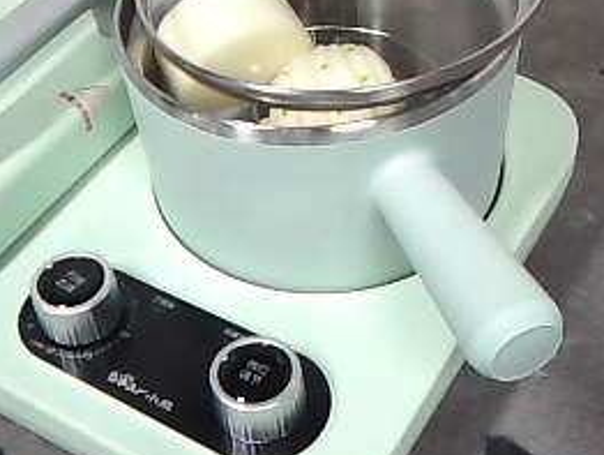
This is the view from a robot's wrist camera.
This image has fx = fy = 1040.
To reach the small steamer in this image, which way should the smooth bun go vertically?
A) up
B) down
Answer: B
Is the straight handle wider than 10 mm in width?
A) No
B) Yes
Answer: B
Hey, how would you shift the straight handle at x=471, y=266 so it ends up where the small steamer at x=323, y=195 is? Use the camera's left/right, up/down and forward/back.
A) 43 mm to the left, 24 mm down and 43 mm forward
B) 43 mm to the left, 24 mm up and 43 mm forward
C) 43 mm to the right, 24 mm down and 43 mm forward
D) 43 mm to the right, 24 mm up and 43 mm forward
Answer: B
